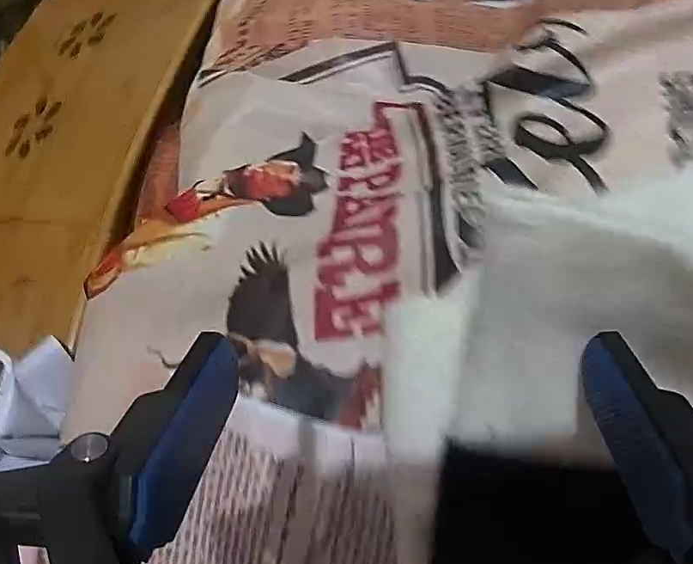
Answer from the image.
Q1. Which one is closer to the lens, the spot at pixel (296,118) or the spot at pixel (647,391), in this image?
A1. The spot at pixel (647,391)

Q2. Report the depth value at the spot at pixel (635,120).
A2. 229 mm

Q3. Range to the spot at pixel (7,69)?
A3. 526 mm

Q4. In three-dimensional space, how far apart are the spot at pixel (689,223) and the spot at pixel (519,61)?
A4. 141 mm

